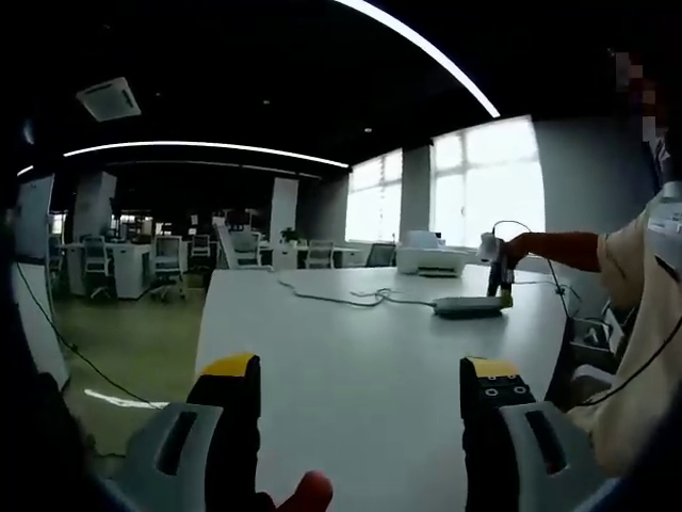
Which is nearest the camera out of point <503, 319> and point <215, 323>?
point <215, 323>
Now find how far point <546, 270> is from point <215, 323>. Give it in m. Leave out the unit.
2.94
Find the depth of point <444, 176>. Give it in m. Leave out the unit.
3.10
